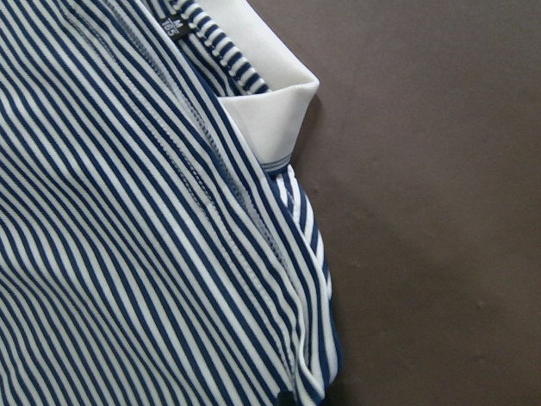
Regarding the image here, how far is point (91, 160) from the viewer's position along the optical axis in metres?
0.198

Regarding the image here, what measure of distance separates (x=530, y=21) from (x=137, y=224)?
211mm

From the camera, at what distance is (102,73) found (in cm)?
20.1

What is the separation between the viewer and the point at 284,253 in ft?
0.589

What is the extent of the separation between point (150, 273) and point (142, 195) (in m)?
0.039

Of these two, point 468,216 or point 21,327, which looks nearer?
point 468,216

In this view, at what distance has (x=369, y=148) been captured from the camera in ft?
0.640

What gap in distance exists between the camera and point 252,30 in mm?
197

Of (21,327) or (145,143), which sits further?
(21,327)

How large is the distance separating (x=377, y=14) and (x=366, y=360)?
170 mm

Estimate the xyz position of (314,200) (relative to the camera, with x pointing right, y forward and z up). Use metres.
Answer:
(0.022, 0.198, 0.001)

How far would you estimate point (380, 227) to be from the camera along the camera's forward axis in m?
0.192

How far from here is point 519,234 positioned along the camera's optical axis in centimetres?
18.2

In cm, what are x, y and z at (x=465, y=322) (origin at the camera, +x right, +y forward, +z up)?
(9.0, 18.4, -5.5)

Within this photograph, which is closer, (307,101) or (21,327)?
(307,101)

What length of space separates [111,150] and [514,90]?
196mm

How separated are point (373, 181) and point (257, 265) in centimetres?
7.0

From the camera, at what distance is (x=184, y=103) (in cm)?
19.1

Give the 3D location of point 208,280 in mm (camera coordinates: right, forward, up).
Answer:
(-28, 183, -36)

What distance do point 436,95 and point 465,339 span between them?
115 mm

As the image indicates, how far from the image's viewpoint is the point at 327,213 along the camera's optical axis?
196 mm
